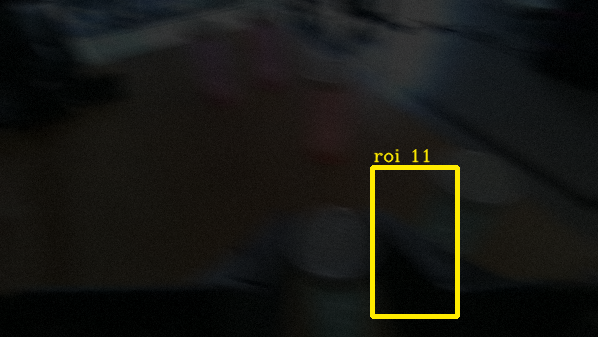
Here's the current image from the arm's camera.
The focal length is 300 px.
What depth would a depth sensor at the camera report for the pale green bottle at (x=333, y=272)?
8.2cm
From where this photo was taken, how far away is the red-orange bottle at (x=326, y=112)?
17.4cm
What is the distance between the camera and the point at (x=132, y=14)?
295.5cm
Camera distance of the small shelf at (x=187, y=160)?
21.0cm
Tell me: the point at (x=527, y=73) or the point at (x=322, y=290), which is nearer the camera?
The point at (x=322, y=290)
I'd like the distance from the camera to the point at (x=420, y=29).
271.2cm
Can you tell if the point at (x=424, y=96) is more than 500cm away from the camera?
No
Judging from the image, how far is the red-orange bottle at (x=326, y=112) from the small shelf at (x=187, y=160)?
10.5cm
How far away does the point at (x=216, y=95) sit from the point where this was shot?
25.4cm
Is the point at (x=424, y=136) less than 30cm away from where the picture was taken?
Yes
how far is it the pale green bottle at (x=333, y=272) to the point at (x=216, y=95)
21.0cm
